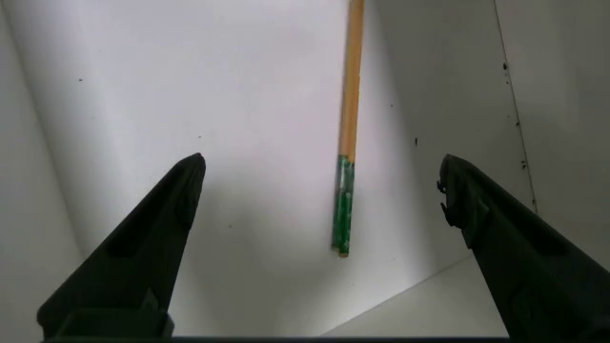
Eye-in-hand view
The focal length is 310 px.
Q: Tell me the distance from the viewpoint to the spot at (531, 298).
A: Roughly 3.0 inches.
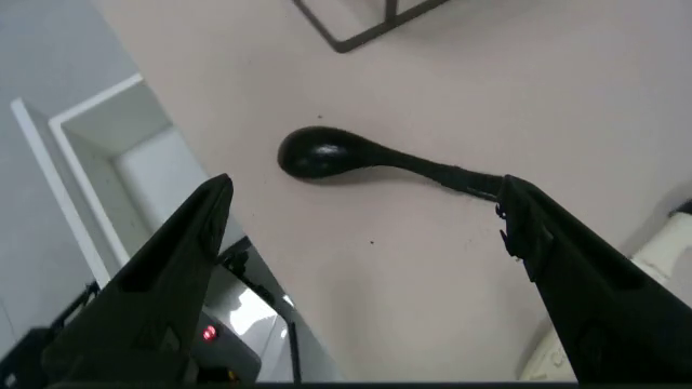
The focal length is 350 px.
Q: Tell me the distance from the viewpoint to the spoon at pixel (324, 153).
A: Roughly 8.9 inches.
